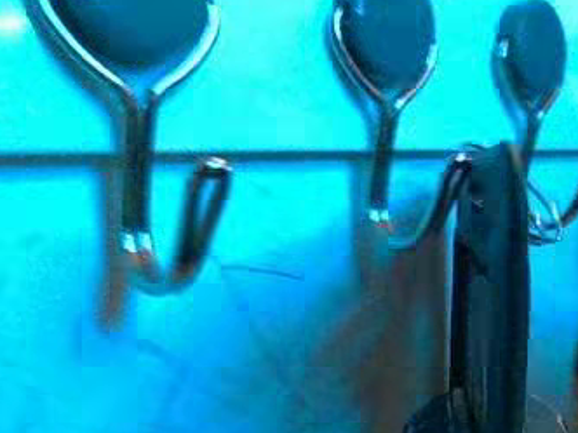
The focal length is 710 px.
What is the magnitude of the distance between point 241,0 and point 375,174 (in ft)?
0.11

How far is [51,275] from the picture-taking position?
8.2 cm

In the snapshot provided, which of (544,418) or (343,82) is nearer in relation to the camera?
(544,418)

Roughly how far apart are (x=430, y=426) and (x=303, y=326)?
27mm

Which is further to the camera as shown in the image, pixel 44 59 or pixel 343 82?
pixel 343 82

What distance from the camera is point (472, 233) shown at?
0.08m

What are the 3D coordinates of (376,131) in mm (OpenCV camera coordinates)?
(14, -13, 109)

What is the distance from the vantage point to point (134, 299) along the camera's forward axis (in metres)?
0.09

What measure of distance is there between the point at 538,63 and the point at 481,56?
0.01m

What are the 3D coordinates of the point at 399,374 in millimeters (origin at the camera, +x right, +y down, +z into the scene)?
(18, 27, 116)

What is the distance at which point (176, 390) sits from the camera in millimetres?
92

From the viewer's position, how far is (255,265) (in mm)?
98

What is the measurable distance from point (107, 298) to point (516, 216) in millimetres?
48

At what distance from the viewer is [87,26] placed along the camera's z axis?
79 millimetres

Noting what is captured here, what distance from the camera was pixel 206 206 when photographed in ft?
0.30

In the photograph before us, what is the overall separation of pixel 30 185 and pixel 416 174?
6.0 centimetres

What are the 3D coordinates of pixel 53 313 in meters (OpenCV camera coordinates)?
(-0.026, 0.011, 0.082)

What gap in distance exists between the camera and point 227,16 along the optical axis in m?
0.09

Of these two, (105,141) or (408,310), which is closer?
(105,141)

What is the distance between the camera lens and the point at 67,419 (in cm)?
8.4
